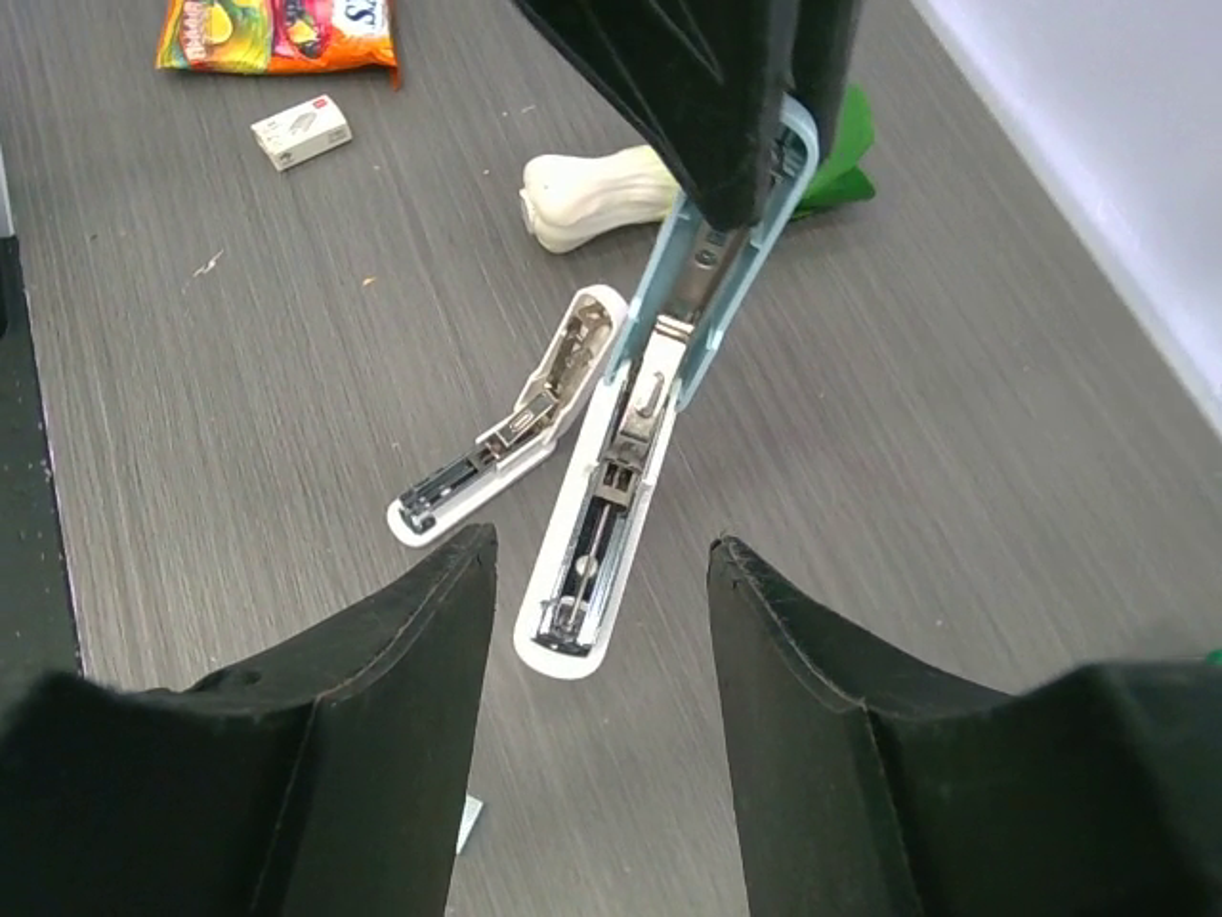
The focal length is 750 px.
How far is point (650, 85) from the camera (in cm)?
16.3
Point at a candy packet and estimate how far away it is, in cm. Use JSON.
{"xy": [222, 37], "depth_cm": 49.8}
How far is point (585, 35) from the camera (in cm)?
15.9
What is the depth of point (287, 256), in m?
0.47
